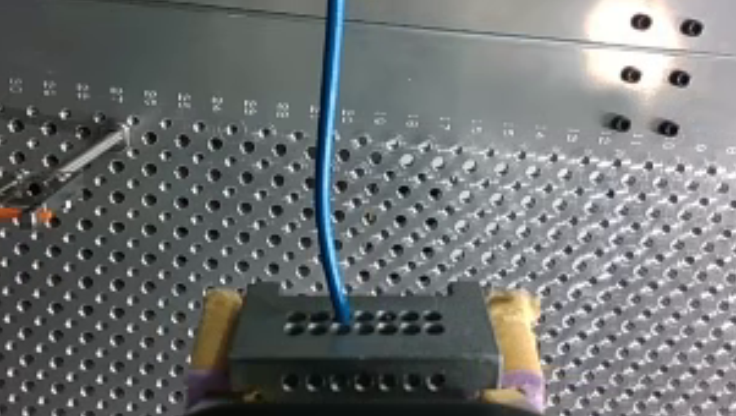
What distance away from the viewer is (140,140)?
451mm

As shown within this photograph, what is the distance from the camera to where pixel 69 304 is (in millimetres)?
482

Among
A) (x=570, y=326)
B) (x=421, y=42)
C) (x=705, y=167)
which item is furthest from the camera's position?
(x=570, y=326)

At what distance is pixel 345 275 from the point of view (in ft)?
1.582

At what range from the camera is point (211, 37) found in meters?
0.433

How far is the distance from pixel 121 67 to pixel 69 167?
0.092 meters

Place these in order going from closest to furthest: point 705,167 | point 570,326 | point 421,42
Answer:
point 421,42 → point 705,167 → point 570,326

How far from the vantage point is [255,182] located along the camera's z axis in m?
0.461

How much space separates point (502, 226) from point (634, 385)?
0.152 meters

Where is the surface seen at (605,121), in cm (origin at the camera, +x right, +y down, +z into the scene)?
(14.5, -5.3, 45.5)

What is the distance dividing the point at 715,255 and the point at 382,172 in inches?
8.81

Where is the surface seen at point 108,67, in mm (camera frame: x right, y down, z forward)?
(-154, -84, 437)

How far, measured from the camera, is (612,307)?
0.493 m

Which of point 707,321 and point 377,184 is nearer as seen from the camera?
point 377,184

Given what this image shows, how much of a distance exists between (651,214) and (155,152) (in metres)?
0.317

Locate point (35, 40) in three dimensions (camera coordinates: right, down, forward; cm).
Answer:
(-19.5, -9.8, 43.1)

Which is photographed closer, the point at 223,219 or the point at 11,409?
the point at 223,219

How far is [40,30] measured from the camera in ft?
1.410

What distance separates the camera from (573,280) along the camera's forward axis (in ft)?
1.597

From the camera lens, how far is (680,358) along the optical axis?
1.667ft

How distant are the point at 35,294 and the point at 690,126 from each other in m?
0.430

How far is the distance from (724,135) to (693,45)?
6.1 cm

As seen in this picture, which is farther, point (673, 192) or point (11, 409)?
point (11, 409)
